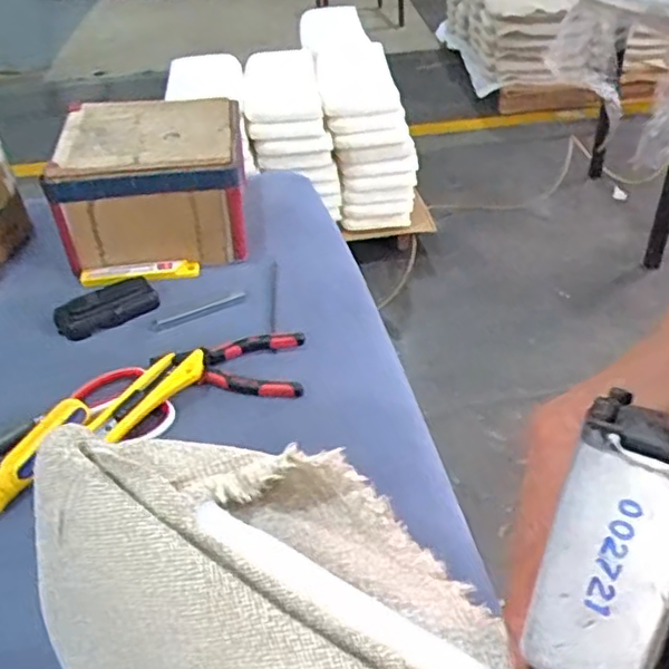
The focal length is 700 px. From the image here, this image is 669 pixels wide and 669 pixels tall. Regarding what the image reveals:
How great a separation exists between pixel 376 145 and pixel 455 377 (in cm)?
71.1

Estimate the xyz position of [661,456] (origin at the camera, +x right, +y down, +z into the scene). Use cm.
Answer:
(9.6, 3.6, 20.7)

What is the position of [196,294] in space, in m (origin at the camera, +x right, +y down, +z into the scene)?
(-0.159, -0.046, 0.815)

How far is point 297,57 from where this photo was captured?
7.308 feet

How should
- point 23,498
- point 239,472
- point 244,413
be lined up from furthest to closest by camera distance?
point 244,413
point 23,498
point 239,472

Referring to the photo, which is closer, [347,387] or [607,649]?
[607,649]

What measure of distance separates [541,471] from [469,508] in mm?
1313

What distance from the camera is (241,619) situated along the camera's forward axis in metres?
0.293

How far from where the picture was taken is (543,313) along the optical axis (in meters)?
2.065

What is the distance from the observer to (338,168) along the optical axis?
2.052 m

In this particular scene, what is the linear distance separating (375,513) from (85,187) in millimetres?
582

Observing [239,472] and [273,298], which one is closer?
[239,472]

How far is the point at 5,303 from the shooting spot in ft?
2.555

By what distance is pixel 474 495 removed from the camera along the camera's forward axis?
1.547m

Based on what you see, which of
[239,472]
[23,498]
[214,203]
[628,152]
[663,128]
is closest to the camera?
[239,472]

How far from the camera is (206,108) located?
93.8cm

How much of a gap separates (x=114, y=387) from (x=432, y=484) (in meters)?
0.320

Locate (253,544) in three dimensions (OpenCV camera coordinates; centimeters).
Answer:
(-3.7, 9.5, 31.9)

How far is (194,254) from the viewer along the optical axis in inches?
34.26

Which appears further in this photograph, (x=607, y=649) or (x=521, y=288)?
(x=521, y=288)

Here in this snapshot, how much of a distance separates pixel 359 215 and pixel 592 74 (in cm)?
117.8

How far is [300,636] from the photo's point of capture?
0.283 m

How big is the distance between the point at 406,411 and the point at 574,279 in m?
1.655
